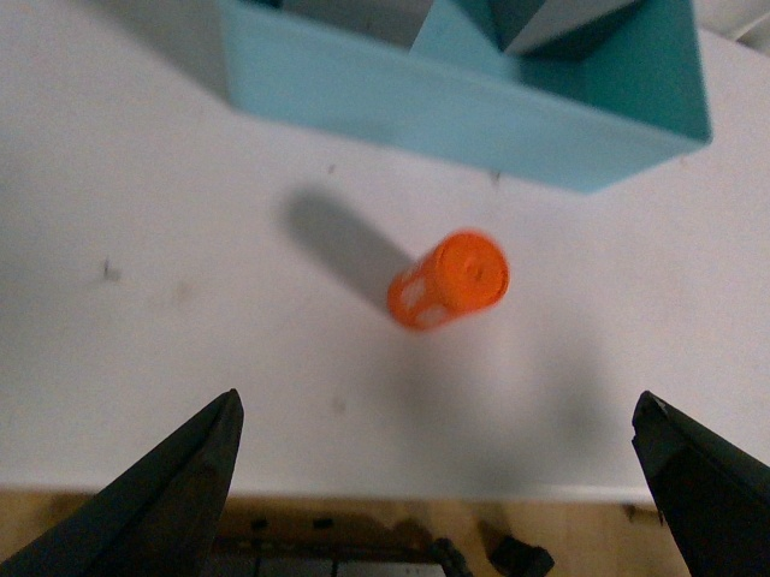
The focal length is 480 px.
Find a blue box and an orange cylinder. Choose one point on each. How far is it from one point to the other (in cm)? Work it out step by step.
Blue box: pixel (457, 108), depth: about 29.3 cm
Orange cylinder: pixel (451, 280), depth: about 24.9 cm
Difference across the image: about 10.7 cm
Depth difference = 29.3 - 24.9 = 4.4 cm
Distance = sqrt(difference across the image^2 + depth difference^2) = sqrt(10.7^2 + 4.4^2) = 11.6 cm
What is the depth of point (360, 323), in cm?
31.8
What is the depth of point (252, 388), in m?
0.285
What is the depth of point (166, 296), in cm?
28.1
